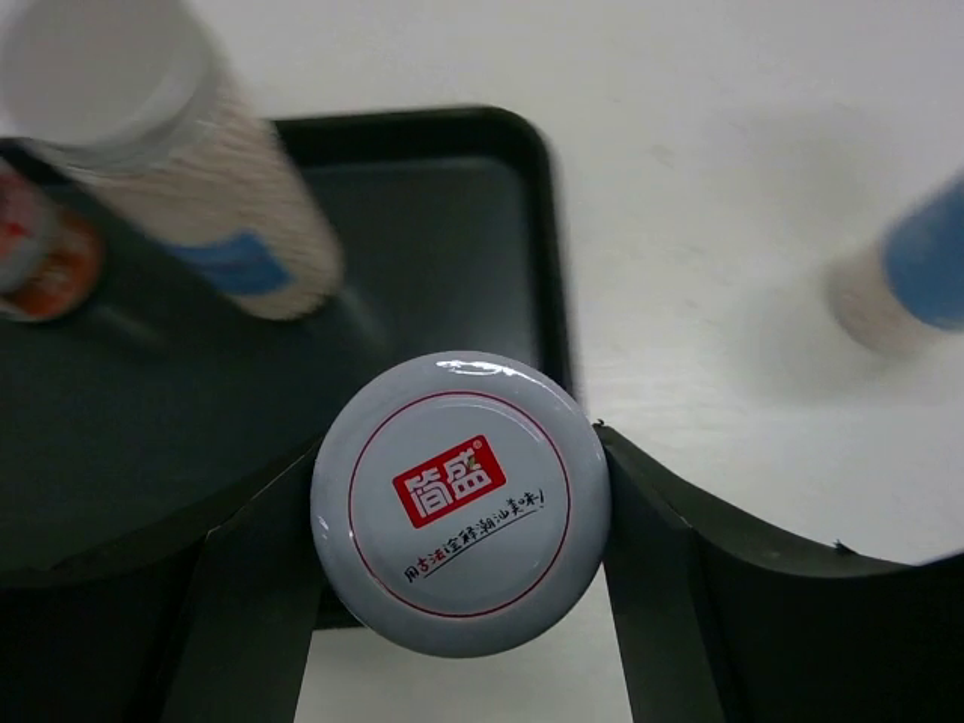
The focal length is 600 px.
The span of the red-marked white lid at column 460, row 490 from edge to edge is two inches.
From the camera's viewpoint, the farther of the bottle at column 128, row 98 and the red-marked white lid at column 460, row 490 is the bottle.
